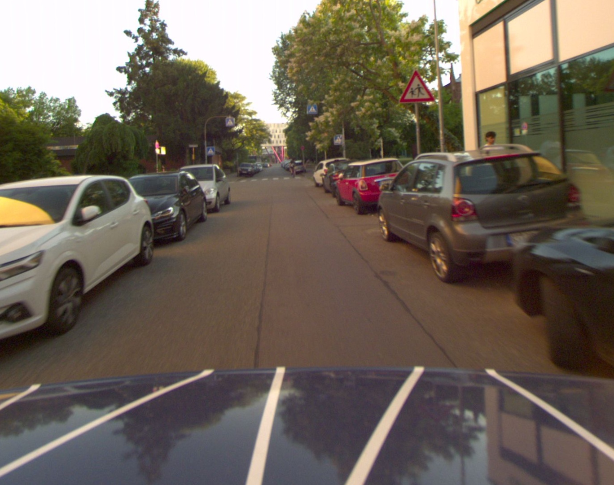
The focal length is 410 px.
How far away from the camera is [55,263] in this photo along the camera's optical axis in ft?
12.7

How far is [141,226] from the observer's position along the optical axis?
6328 mm

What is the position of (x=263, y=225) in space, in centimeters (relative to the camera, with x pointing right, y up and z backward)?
(-122, 48, -1106)

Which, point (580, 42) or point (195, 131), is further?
point (195, 131)

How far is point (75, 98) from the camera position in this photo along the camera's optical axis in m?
71.0

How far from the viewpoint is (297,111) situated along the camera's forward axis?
47.2 m

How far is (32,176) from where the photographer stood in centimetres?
1137

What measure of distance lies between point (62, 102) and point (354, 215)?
74601mm

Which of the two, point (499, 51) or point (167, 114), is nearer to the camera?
point (499, 51)

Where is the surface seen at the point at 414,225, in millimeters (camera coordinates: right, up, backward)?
(1441, 260, -5722)

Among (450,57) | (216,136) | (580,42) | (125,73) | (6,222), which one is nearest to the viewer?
(6,222)

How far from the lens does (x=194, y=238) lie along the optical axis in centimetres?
935

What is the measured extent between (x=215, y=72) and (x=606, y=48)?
74635 mm

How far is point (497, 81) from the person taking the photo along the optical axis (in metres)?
9.74

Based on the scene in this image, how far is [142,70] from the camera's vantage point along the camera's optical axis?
42415 millimetres

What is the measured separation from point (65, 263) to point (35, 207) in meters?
1.00

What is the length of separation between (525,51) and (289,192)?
1360 centimetres

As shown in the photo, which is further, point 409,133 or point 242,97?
point 242,97

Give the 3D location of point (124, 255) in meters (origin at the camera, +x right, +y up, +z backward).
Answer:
(-2.57, -0.18, -5.69)

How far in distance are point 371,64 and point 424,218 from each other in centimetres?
1844

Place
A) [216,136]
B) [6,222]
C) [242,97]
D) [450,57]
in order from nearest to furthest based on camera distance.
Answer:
[6,222] → [450,57] → [216,136] → [242,97]

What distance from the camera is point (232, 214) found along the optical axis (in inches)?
517

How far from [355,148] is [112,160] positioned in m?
24.3
